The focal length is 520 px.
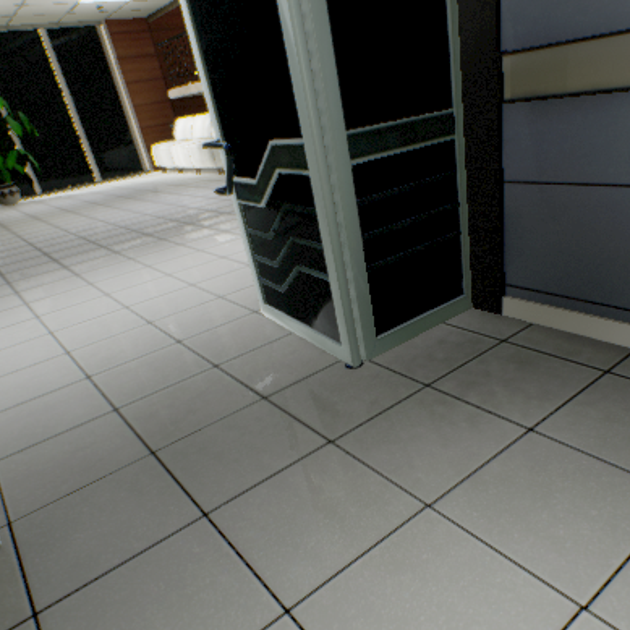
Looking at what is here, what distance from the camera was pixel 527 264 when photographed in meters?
2.39

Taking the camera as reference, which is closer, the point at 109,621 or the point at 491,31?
the point at 109,621

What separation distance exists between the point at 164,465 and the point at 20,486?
1.81ft

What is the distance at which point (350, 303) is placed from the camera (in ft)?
7.39

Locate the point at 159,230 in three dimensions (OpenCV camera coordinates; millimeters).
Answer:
(-1777, -928, 6516)

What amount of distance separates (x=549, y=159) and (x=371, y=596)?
6.02 feet

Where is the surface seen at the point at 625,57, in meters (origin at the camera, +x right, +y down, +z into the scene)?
(1.04, -0.84, 1.75)

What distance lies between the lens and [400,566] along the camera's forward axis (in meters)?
1.28

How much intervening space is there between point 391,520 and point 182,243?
4.62 meters

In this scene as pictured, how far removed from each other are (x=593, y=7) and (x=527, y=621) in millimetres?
1978

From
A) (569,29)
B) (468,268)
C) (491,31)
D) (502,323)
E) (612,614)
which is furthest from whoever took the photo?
(468,268)

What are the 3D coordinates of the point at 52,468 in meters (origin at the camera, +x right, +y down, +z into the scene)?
(-1.01, 0.61, 2.07)

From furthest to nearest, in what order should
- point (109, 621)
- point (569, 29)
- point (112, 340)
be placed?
point (112, 340) > point (569, 29) > point (109, 621)

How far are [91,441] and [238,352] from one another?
0.84m

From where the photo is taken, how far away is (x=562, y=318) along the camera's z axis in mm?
2289

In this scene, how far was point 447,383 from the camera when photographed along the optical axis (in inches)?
81.9

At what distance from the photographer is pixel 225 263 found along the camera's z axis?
15.0 feet

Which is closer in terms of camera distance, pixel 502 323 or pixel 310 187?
pixel 310 187

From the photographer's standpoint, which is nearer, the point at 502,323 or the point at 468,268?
the point at 502,323

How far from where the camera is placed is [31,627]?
1359 millimetres

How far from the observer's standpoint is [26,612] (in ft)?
4.63

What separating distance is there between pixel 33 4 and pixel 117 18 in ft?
9.39

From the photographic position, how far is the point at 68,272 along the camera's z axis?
5.25 metres
